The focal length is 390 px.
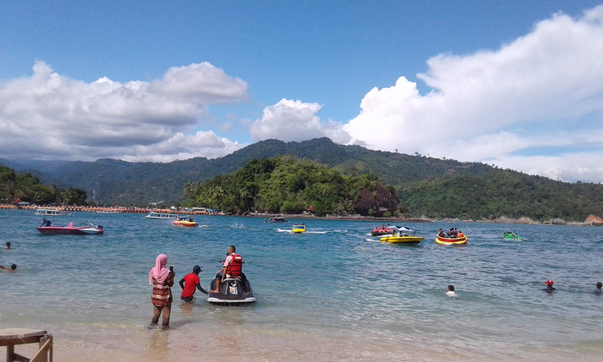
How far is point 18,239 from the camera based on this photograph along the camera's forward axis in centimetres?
2998

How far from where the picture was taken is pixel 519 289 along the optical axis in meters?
16.9

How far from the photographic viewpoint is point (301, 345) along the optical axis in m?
8.75

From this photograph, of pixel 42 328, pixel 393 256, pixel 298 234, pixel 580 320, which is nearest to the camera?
pixel 42 328

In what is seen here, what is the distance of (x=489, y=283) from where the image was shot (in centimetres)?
1803

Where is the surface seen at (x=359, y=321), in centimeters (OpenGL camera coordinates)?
(167, -402, -1108)

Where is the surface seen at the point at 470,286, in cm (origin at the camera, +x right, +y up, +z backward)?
(748, -467, -1706)

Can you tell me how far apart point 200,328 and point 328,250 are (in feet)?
74.9

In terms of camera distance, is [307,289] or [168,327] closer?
[168,327]

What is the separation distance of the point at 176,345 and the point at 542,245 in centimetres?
4946

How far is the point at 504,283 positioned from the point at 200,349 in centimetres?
1569

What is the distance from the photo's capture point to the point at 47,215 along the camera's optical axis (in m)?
76.2

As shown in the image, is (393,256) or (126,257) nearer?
(126,257)

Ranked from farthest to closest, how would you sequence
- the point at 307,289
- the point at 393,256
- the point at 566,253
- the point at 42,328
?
the point at 566,253, the point at 393,256, the point at 307,289, the point at 42,328

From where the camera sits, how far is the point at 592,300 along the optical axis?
15.4 m

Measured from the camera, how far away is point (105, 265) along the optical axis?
1880 cm

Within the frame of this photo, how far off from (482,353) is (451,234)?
3488cm

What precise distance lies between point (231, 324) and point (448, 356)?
534 centimetres

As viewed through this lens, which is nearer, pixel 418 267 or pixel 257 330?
pixel 257 330

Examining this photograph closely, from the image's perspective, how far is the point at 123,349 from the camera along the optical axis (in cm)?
808

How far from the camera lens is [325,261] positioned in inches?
951

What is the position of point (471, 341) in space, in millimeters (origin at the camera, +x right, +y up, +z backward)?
(4263, -4014, -9703)

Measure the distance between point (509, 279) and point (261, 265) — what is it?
1289 cm
